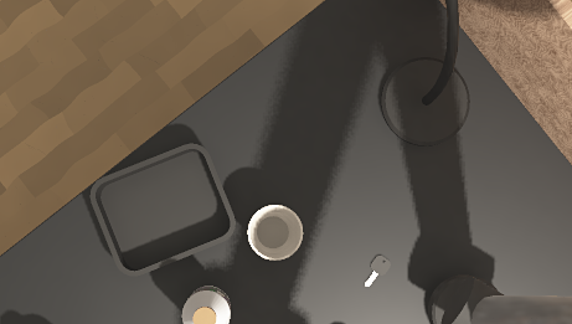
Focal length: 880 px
Measure how far the point at (159, 106) and the point at (128, 70) are from each other. (in m) Round it. Answer: 0.1 metres
Measure how far the point at (269, 248) and the point at (148, 221) are from each other. (in m) Round it. Answer: 0.2 metres
Measure how far the point at (343, 314) and the point at (63, 189) are from each other. (in m) Round it. Answer: 0.8 metres
Please report how much more distance separates the camera from the point at (128, 70) than from the point at (343, 314). (in m) Round it. Answer: 0.6 metres
depth from camera for the point at (269, 248)
(in m) Round it. Answer: 1.3 metres
Please report the distance between the lens and the point at (148, 221). (in m) Round it. Answer: 1.3 metres
Range to the point at (63, 189) in m? Round it. Answer: 1.9 metres
checking depth order, the point at (200, 152) or the point at (159, 106) nearer the camera? Answer: The point at (200, 152)
